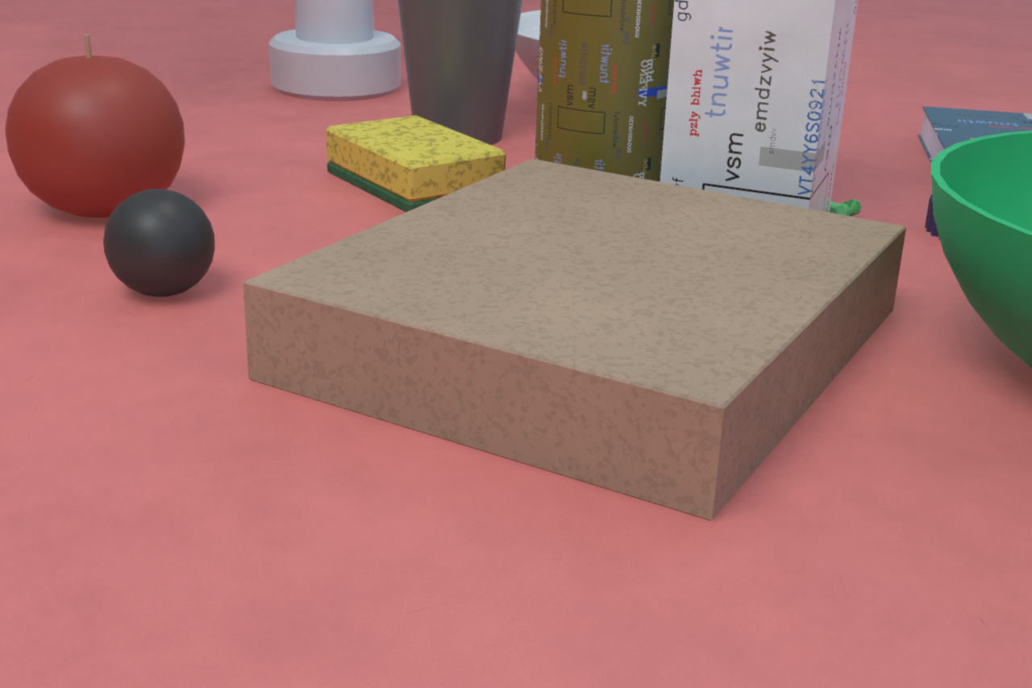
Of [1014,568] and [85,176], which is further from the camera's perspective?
[85,176]

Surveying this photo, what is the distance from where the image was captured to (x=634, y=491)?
37.3 centimetres

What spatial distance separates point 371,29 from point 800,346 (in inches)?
21.17

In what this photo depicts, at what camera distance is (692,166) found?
561 millimetres

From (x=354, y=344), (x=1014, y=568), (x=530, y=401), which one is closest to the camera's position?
(x=1014, y=568)

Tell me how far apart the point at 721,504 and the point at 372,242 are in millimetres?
172

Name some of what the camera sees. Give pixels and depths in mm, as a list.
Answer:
- sponge (409, 159): 618 mm

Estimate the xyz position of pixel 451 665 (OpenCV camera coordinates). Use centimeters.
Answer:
(-1.5, 7.6, 30.0)

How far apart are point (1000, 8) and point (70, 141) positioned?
1.100m

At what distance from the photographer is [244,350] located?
1.524 ft

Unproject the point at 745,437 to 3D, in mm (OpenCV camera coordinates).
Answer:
(67, 27, 373)

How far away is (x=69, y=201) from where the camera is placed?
0.574 m

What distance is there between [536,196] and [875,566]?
0.236m

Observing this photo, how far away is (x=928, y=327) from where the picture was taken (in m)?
0.506

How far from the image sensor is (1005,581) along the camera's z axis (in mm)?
340

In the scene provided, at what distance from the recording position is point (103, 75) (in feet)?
1.860

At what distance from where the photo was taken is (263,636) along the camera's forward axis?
0.308m

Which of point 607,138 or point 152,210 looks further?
point 607,138
